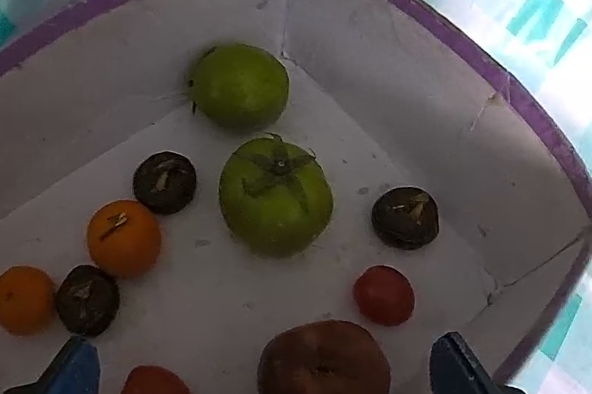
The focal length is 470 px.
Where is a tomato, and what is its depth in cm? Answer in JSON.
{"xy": [275, 196], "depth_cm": 24.0}
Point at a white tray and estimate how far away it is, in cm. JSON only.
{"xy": [422, 36], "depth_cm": 23.3}
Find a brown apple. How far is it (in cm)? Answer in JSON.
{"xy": [324, 383], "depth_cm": 20.0}
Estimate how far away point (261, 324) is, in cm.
26.7
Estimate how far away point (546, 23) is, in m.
0.321
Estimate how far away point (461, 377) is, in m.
0.092
